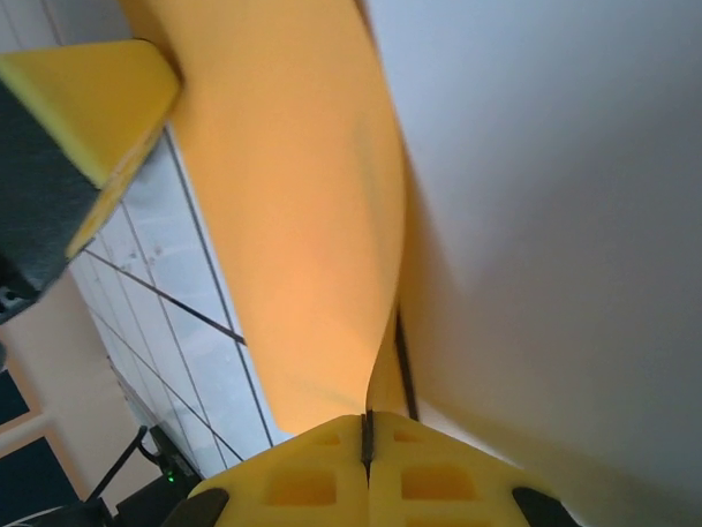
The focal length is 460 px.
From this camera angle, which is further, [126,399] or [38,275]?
[126,399]

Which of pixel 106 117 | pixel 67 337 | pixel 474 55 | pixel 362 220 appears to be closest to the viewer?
pixel 474 55

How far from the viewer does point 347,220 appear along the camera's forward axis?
9.9cm

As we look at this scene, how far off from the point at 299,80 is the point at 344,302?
0.171 ft

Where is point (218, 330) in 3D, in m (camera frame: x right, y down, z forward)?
(-0.058, 0.029, 0.201)

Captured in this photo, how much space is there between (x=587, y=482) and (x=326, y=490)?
1.75 inches

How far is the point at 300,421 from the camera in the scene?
16.3cm

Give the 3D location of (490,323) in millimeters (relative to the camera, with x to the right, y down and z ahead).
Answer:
(24, 10, 79)

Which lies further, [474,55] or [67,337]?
[67,337]

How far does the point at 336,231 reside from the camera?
0.104 meters

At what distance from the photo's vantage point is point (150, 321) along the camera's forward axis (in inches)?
12.20

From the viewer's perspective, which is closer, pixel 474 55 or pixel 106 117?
pixel 474 55

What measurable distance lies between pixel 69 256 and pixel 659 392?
145 mm

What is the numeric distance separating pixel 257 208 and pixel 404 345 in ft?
0.188

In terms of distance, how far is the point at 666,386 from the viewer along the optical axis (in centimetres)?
5.9

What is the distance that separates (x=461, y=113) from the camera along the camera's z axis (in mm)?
68

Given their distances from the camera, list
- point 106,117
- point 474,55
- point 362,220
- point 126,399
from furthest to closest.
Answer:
point 126,399 > point 106,117 > point 362,220 > point 474,55

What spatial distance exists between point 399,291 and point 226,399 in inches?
6.85

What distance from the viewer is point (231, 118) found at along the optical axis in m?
0.119

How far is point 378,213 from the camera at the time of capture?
0.295ft

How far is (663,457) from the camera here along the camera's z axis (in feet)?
0.208

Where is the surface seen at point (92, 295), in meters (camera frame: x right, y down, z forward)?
(-0.289, 0.036, 0.509)

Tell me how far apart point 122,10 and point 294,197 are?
94 millimetres
